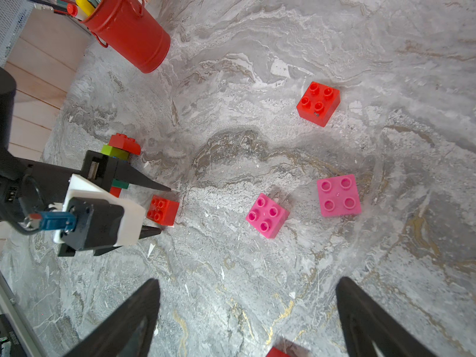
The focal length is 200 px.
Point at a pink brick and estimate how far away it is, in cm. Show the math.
Pixel: (267, 214)
Opposite edges: (252, 206), (281, 227)
Span in pixels = √((281 − 252)² + (227 − 206)²) = 36 px
Real span ≈ 3.6 cm
Depth = focal length × real span ÷ span in pixels = 200 × 3.6 ÷ 36 = 20.0 cm
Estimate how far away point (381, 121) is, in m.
0.194
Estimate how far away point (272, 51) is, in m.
0.279
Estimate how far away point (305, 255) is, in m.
0.196
